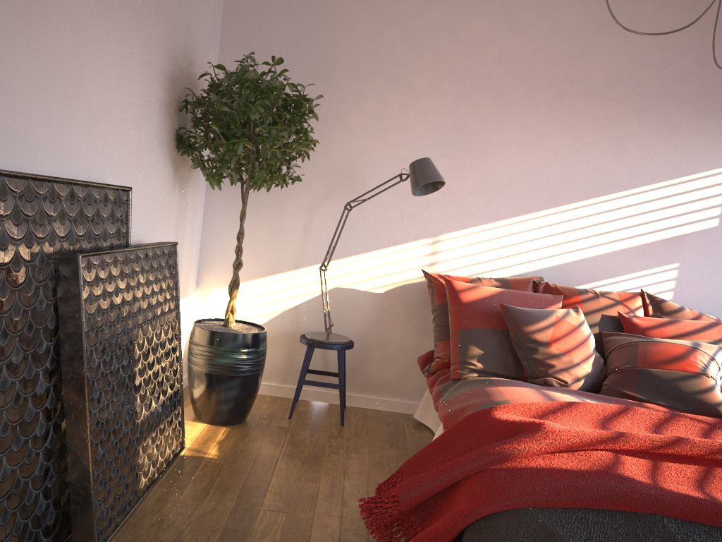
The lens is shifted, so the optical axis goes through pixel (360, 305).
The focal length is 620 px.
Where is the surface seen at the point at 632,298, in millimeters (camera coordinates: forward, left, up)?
(3818, -1662, 40)

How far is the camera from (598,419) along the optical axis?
2.44 metres

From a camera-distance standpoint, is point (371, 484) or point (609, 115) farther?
point (609, 115)

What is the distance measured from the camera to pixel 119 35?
2438 mm

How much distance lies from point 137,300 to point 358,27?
234 cm

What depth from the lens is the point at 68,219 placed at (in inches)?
80.1

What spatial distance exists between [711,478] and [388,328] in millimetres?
2276

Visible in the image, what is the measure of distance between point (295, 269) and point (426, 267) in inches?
33.6

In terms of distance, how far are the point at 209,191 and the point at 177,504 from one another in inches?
84.1

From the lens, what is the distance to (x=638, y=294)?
386 centimetres

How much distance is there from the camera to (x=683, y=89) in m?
3.88

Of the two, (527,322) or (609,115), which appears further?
(609,115)

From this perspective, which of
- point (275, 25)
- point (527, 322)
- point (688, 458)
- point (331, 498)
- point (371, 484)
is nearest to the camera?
point (688, 458)

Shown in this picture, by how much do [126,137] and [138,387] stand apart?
1.05 m

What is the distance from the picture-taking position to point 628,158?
3945 mm

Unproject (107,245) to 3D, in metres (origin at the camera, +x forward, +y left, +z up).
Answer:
(2.36, 0.96, 0.23)

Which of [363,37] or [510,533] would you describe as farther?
[363,37]

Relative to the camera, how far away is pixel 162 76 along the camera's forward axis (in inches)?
117

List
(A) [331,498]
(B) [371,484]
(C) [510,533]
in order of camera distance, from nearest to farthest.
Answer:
(C) [510,533]
(A) [331,498]
(B) [371,484]

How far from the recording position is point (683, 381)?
3.03 m

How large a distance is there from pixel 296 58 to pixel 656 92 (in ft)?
7.39

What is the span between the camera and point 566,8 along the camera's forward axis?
383cm

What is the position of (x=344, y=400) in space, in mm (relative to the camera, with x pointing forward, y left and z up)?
(4057, 108, -617)
